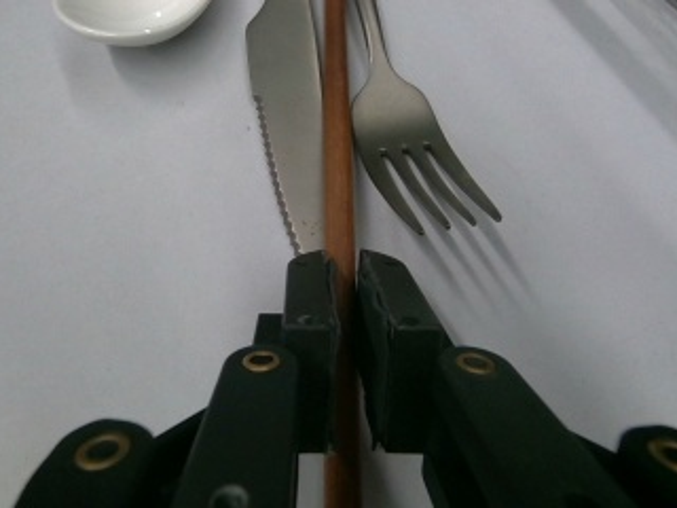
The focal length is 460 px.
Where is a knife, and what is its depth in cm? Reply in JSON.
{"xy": [282, 47], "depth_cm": 13.7}
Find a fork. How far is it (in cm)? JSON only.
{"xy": [396, 130], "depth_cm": 12.6}
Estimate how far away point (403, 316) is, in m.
0.07
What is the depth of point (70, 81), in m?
0.14
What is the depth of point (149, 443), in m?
0.06
